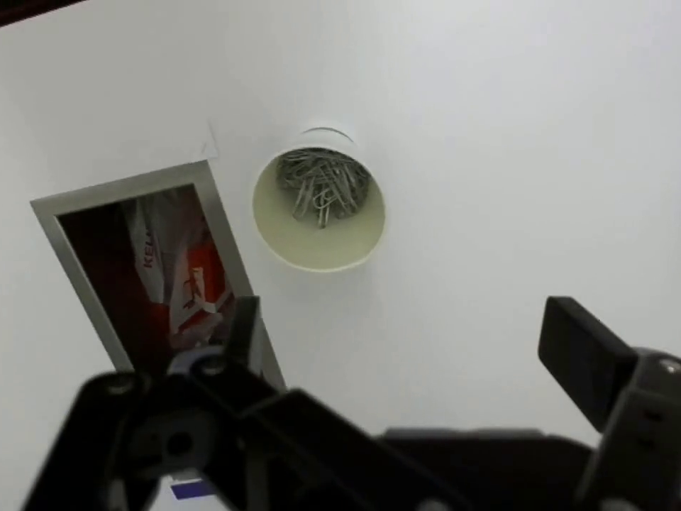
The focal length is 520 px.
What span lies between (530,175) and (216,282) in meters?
0.301

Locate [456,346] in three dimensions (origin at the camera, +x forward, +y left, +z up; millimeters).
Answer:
(524, -113, -90)

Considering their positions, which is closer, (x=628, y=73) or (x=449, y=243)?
(x=628, y=73)

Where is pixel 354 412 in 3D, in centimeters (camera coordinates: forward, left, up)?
(56.4, -1.4, -17.0)

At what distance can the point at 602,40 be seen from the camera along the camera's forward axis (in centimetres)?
39.8

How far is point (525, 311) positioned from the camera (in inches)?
19.88

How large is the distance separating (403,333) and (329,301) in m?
0.080

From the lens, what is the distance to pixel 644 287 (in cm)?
49.5

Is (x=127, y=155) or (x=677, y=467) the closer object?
(x=677, y=467)

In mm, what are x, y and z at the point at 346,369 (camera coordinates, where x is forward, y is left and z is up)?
(536, -5, -117)

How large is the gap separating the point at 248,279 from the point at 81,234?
0.519 feet

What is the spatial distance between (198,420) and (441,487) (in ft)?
0.189

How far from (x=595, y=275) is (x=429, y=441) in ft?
1.461

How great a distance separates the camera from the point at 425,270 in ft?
1.587

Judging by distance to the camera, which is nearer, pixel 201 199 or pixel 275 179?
pixel 275 179

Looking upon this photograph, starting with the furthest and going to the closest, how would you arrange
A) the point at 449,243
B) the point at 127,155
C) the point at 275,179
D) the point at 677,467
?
the point at 449,243
the point at 127,155
the point at 275,179
the point at 677,467

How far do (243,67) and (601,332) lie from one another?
0.341 meters

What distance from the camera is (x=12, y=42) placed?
0.384 meters

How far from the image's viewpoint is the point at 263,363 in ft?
1.746

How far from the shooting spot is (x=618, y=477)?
0.078 m

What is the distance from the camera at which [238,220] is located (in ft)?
1.503

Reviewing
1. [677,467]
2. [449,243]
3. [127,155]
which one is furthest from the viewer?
[449,243]

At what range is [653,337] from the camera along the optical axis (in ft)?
1.709
